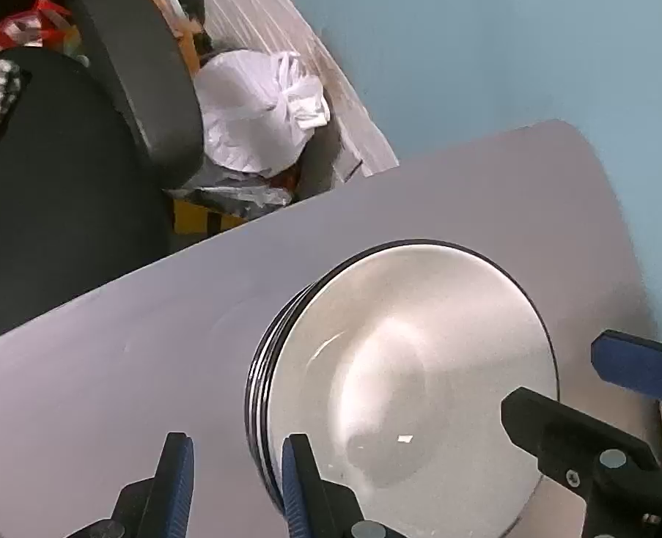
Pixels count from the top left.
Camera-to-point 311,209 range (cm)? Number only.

23.6

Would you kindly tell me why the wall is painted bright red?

It isn't red; the wall is light blue.

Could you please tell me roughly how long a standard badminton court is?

About 13.4 metres.

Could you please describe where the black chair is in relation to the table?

The black chair is next to the table.

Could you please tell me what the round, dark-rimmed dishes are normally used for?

Serving or holding food.

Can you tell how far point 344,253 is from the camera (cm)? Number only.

23.6

